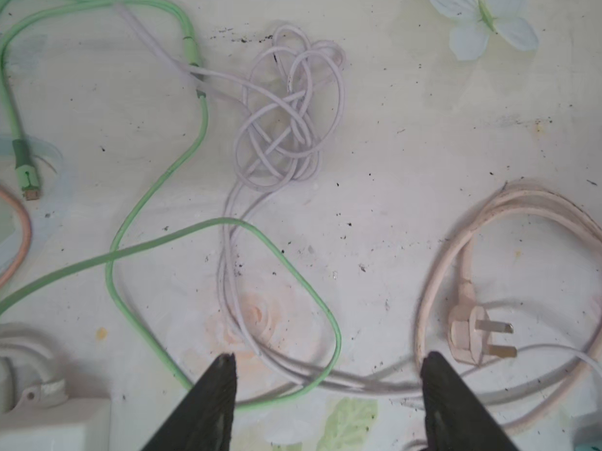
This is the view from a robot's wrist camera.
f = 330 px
- If a vertical line through the gripper splits the frame and I delete the piece lacking the green plug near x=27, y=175, is it the left or right piece that gets deleted?
A) right
B) left
- A)
- Shifting the gripper to the camera's right: is that moving closer to the green plug?
A) yes
B) no
- B)
